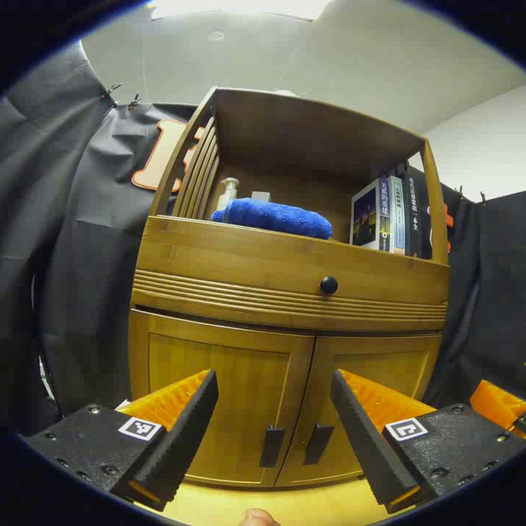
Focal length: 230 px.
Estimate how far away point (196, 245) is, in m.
0.300
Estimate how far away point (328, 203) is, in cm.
73.5
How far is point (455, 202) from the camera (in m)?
0.834
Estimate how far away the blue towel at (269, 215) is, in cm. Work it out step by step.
True span ≈ 17.1 cm
Endpoints: (226, 208), (332, 226)
Span in pixels = √((332 - 226)² + (226 - 208)²) = 108 px
Depth = focal length × true span / span in pixels = 230 × 17.1 / 108 = 36.4 cm
